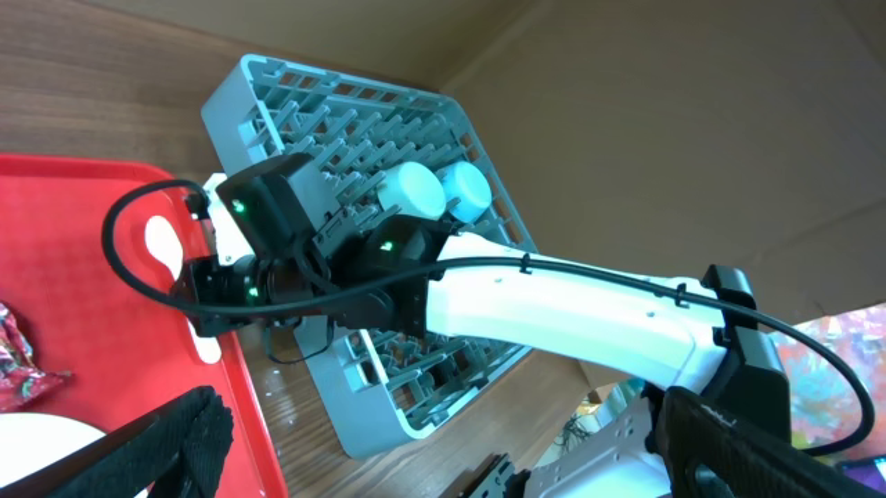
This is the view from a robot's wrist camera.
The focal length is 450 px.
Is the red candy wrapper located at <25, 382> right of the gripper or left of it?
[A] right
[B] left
[B] left
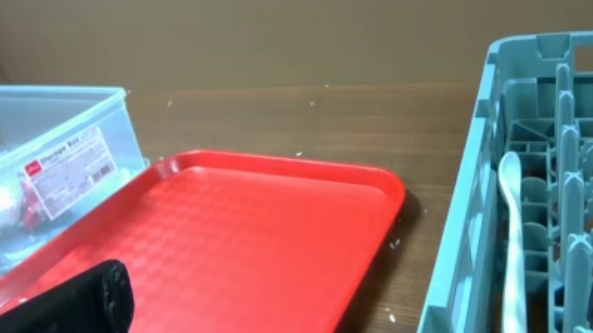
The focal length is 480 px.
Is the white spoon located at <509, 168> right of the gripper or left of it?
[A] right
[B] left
[A] right
